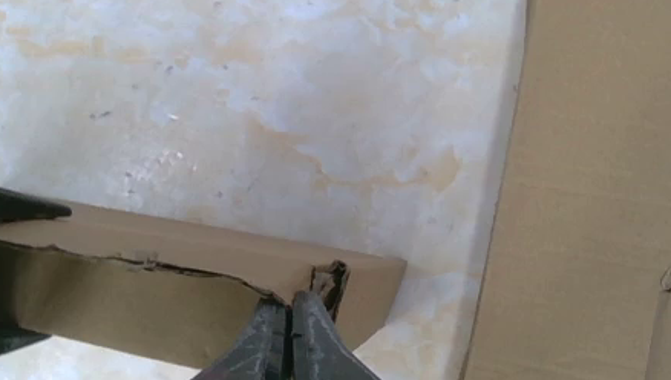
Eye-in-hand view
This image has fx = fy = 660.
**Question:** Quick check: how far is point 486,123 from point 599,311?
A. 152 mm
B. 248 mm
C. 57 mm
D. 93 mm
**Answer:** D

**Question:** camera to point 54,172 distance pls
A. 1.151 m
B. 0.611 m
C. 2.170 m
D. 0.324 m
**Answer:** D

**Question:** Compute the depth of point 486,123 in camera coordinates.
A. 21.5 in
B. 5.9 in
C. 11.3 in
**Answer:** C

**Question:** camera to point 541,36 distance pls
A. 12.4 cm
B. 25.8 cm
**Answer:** B

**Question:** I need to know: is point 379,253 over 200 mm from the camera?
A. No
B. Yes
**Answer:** B

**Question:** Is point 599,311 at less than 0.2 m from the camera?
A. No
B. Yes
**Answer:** A

